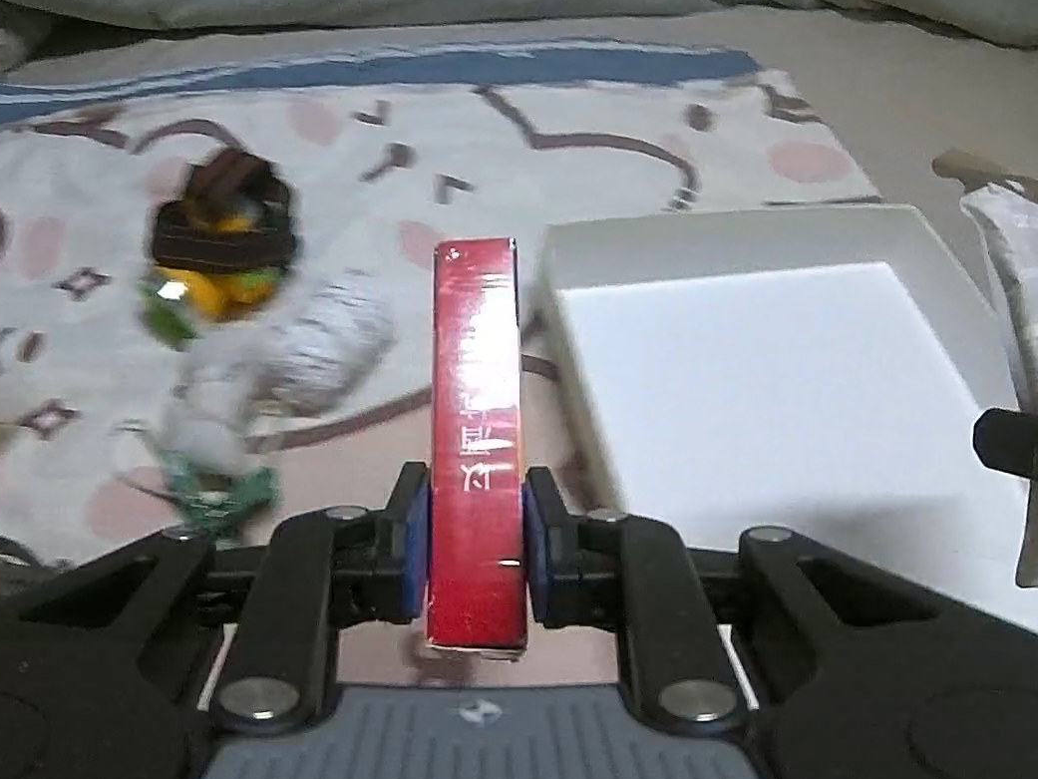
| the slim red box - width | 1.7 cm |
